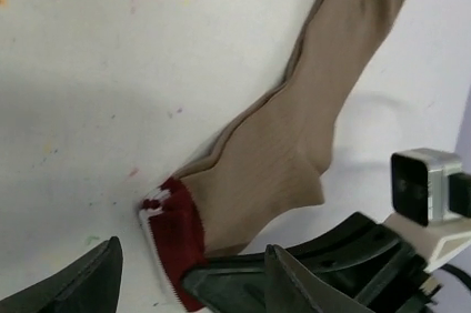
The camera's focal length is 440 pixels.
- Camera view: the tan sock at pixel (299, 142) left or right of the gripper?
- Right.
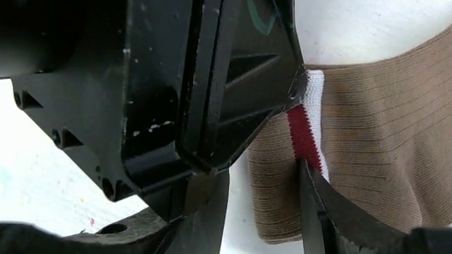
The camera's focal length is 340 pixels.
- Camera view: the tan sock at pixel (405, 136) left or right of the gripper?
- Right.
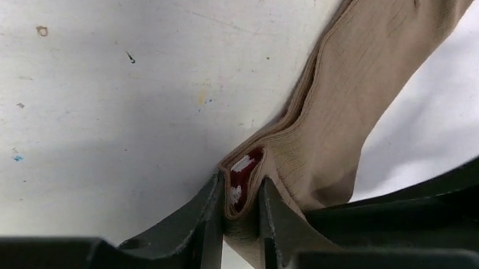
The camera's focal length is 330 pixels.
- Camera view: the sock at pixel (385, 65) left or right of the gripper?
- Right.
